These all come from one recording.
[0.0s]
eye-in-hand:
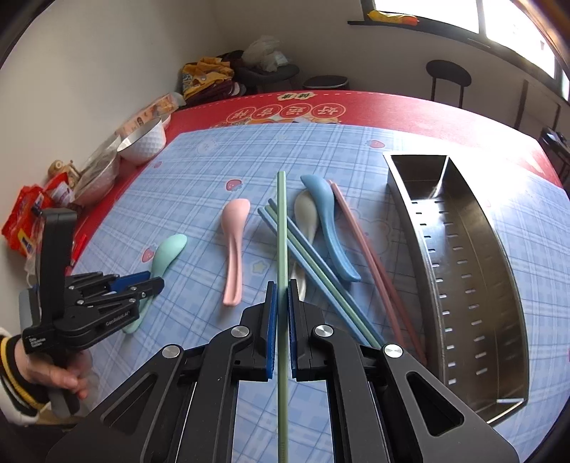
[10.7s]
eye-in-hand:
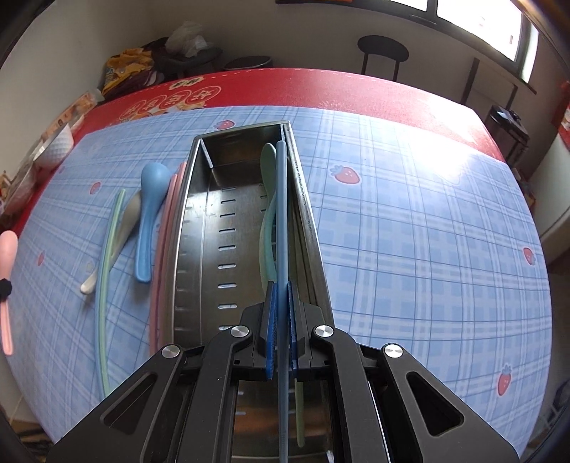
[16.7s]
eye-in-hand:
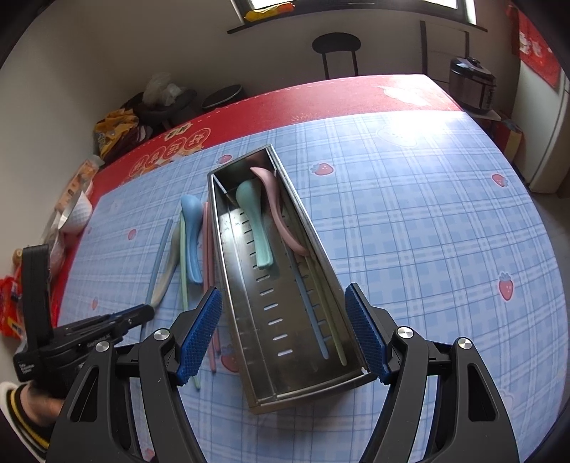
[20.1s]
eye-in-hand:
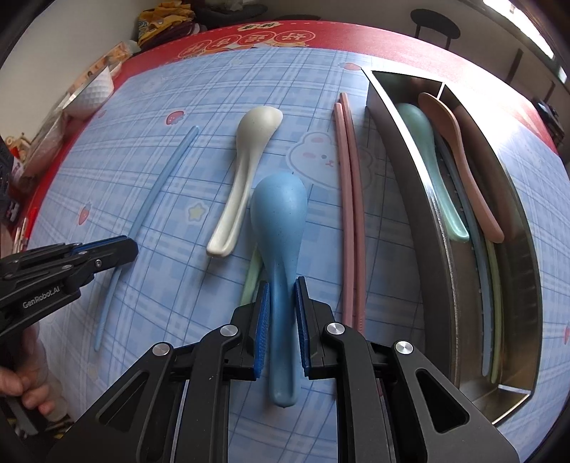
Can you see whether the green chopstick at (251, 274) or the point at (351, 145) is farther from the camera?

point at (351, 145)

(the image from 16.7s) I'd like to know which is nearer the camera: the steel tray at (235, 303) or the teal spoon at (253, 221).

steel tray

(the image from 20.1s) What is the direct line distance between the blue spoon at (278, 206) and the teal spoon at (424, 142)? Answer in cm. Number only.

13.0

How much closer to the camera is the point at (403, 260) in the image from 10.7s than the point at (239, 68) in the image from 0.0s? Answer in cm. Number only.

67.6

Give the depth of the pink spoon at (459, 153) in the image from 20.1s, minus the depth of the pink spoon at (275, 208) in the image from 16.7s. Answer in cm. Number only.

-11.7

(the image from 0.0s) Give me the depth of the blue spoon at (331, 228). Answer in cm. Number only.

21.5

